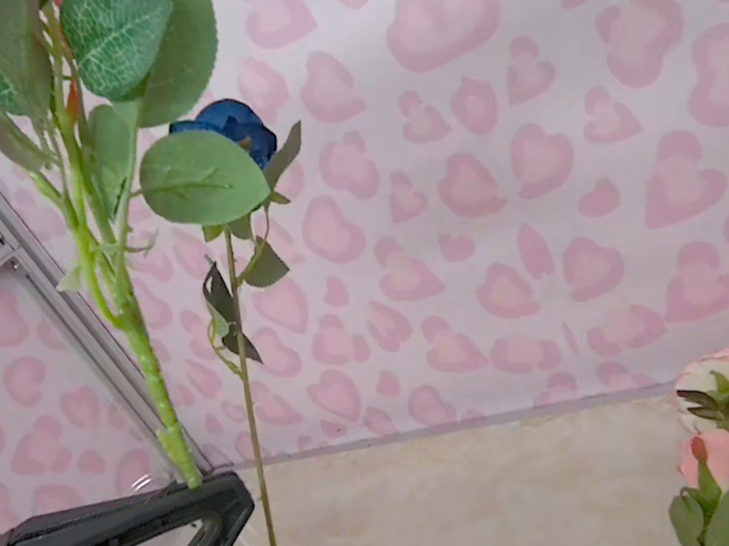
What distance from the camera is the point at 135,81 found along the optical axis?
22.3cm

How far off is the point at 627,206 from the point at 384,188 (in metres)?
0.227

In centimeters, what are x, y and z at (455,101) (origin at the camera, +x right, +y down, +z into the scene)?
(8.2, -13.6, 62.3)

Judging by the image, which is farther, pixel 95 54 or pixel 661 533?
pixel 661 533

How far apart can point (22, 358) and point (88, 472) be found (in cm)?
16.0

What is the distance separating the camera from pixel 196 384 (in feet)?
3.091

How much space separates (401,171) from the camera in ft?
2.216

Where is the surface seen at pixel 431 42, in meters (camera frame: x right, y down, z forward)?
(0.059, -0.178, 0.607)

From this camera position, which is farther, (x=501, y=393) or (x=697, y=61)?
(x=501, y=393)

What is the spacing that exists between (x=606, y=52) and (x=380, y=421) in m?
0.476

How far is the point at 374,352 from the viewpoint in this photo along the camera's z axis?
31.37 inches

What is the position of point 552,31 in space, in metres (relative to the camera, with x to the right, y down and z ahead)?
(0.151, -0.176, 0.566)

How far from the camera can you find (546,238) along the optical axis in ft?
2.132

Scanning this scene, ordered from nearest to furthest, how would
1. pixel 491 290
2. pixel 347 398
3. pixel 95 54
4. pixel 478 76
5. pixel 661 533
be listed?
pixel 95 54
pixel 661 533
pixel 478 76
pixel 491 290
pixel 347 398

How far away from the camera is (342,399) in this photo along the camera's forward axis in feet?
2.803

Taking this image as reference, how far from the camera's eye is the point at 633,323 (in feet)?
2.153

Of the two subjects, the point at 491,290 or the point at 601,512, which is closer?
the point at 601,512

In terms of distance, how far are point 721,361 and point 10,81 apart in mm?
527

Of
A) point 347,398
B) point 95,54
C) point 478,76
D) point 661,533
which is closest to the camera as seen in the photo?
point 95,54

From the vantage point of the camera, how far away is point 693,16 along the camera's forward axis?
1.715 feet

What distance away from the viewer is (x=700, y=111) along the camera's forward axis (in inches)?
21.62

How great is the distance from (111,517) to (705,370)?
48.9 centimetres

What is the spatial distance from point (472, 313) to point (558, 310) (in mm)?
90
